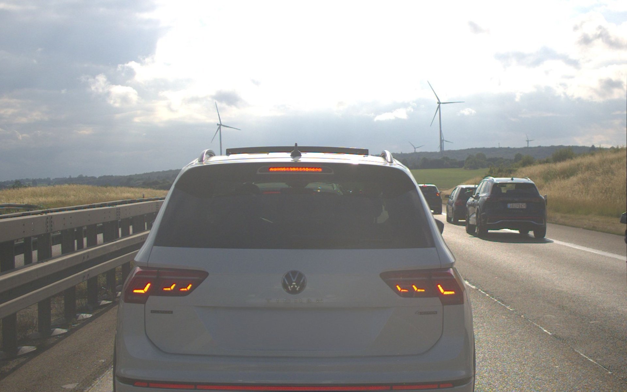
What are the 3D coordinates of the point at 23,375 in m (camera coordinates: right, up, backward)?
(-2.35, -1.48, -9.13)

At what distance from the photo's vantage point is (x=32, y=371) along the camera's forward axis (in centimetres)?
929

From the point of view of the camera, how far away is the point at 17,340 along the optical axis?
33.8ft

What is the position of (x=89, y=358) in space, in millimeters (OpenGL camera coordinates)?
(-1895, -1417, -9568)

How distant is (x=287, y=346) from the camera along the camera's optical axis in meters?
5.24

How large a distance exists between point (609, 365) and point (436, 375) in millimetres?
4497

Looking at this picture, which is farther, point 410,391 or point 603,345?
point 603,345

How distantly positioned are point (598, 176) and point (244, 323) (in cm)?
7108

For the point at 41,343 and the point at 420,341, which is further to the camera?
the point at 41,343

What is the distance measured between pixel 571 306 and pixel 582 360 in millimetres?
3991

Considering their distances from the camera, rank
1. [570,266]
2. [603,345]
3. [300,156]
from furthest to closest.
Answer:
[570,266], [603,345], [300,156]

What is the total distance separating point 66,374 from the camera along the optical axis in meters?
8.68

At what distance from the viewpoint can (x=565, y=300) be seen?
556 inches

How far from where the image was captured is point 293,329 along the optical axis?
5140mm

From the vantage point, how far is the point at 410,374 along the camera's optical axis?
504 centimetres

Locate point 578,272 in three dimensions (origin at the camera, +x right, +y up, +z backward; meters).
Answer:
(4.49, -1.35, -18.77)

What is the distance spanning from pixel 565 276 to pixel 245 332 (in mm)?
13646

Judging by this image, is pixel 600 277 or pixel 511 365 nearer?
pixel 511 365

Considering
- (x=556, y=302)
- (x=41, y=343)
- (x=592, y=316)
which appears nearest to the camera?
(x=41, y=343)

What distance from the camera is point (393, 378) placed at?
5.00 meters

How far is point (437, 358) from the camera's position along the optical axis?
5126 millimetres

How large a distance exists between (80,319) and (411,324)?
811cm

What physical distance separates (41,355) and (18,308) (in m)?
1.60
